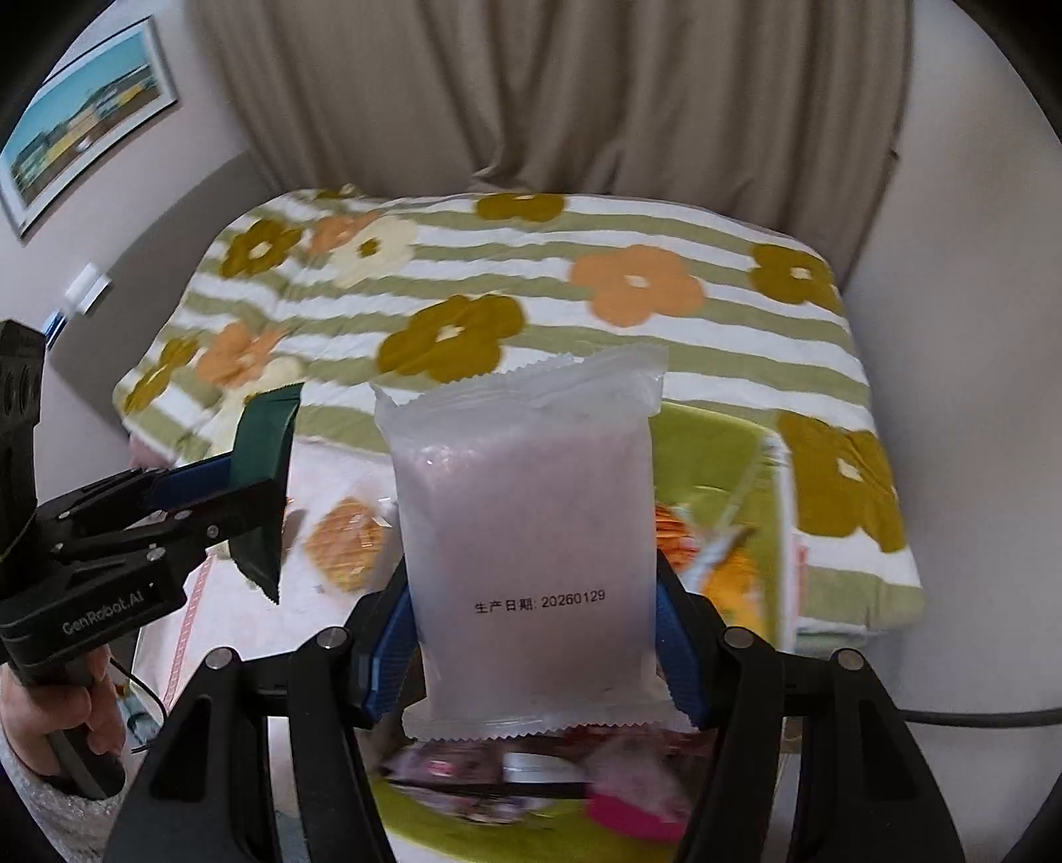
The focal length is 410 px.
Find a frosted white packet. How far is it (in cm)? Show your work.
Location: (531, 531)
Edges: (404, 551), (655, 536)
Span in pixels = √((655 - 404)² + (551 - 536)²) = 251 px
Real span ≈ 6.2 cm
Depth = focal length · real span / span in pixels = 410 · 6.2 / 251 = 10.1 cm
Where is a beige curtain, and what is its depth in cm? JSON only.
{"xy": [531, 99], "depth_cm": 84.2}
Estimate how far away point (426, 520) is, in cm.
9.4
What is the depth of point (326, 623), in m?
0.333
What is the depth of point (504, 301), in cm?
79.7
